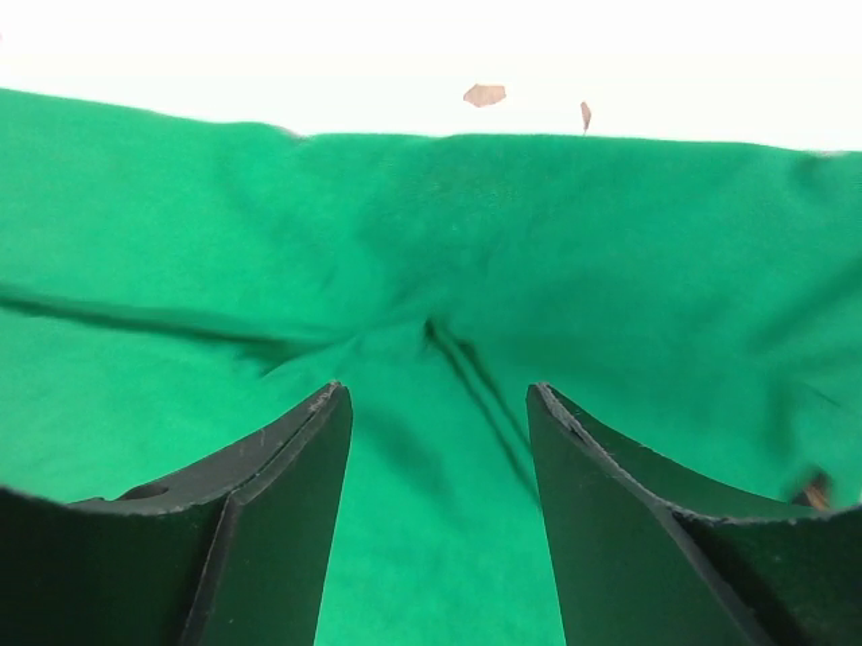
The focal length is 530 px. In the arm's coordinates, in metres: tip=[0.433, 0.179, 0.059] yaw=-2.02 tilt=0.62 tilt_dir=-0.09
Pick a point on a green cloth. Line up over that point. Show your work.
Green cloth: pixel (198, 272)
Going straight down, the gripper lands at: (468, 346)
Error right in the image ≈ -0.107 m
Error up in the image ≈ 0.023 m
Image right, in the arm's axes = (cos(yaw), sin(yaw)) = (cos(-2.02), sin(-2.02)) = (-0.434, -0.901)
Image up, in the arm's axes = (-sin(yaw), cos(yaw)) = (0.901, -0.434)
Move = error right × image right + error up × image up = -0.107 × (-0.434, -0.901) + 0.023 × (0.901, -0.434) = (0.067, 0.086) m
Goal = tip + move = (0.433, 0.179) + (0.067, 0.086) = (0.500, 0.265) m
Length of the move = √(0.067² + 0.086²) = 0.109 m
Lined up already (within 0.02 m)? 0.109 ≥ 0.02, so no
